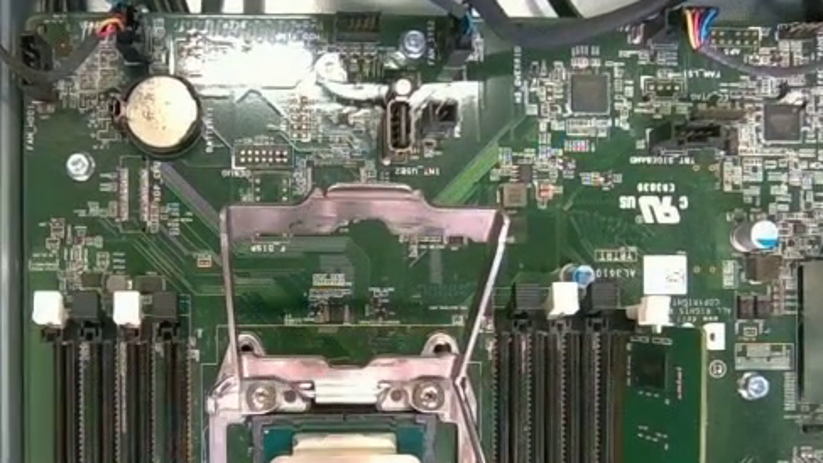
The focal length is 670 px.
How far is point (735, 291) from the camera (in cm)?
19.6
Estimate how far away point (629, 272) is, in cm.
19.5
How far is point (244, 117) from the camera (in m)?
0.191
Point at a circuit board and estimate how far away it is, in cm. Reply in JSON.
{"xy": [666, 186], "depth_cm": 19.5}
